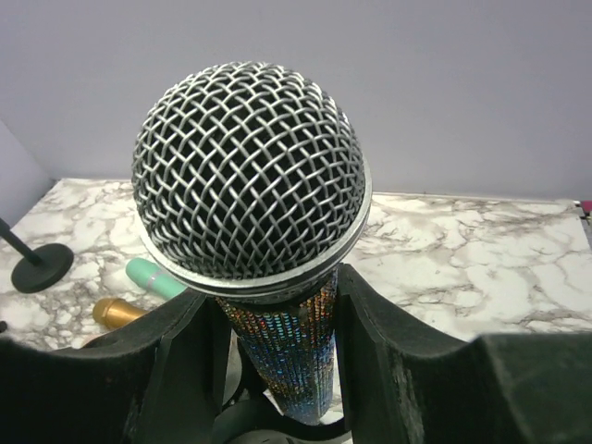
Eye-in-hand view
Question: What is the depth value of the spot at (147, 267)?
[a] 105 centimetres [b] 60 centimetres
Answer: [b]

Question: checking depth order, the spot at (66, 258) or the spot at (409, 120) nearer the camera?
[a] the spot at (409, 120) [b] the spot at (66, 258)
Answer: [a]

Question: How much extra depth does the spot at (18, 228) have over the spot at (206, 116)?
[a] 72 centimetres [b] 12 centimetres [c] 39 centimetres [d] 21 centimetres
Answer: [a]

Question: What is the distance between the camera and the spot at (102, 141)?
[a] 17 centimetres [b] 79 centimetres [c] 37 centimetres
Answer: [b]

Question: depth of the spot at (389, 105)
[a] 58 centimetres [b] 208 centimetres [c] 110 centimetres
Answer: [a]

